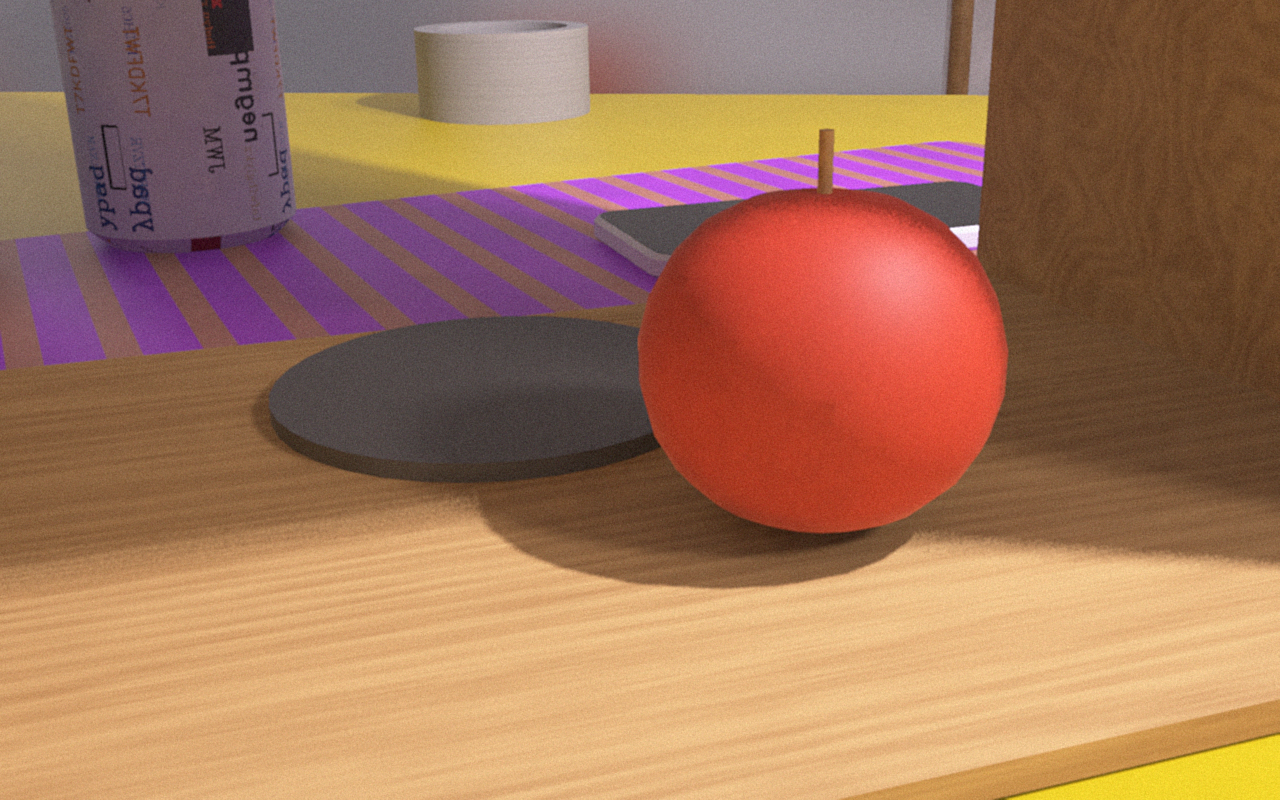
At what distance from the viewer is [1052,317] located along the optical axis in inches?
13.56

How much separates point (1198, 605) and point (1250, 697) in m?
0.03

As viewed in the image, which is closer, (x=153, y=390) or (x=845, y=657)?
(x=845, y=657)

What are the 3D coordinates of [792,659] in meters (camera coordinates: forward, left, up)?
(0.188, -0.022, -0.037)

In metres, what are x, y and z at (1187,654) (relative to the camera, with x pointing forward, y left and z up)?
(0.188, -0.078, -0.036)

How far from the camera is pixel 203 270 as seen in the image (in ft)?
1.40

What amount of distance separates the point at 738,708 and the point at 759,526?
5.6 centimetres

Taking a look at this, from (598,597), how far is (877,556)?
0.05 meters

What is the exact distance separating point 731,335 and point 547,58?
0.55 metres

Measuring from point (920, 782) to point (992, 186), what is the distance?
0.25 meters

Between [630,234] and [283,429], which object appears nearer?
[283,429]

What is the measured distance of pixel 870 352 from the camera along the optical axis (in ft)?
0.64

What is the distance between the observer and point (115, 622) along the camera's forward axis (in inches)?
7.92

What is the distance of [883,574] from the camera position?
212mm

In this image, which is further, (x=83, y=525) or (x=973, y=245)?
(x=973, y=245)

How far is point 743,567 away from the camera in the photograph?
0.706 feet

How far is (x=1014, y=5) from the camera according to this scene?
359mm

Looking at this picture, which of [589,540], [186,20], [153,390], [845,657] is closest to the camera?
[845,657]

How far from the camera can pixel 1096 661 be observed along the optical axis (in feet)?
0.61

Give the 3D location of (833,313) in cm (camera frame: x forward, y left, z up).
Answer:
(19.5, -2.9, 1.3)

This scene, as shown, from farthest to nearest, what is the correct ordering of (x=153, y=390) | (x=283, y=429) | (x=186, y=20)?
(x=186, y=20) > (x=153, y=390) > (x=283, y=429)

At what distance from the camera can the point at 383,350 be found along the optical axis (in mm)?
313

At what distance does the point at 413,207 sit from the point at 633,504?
0.30 meters
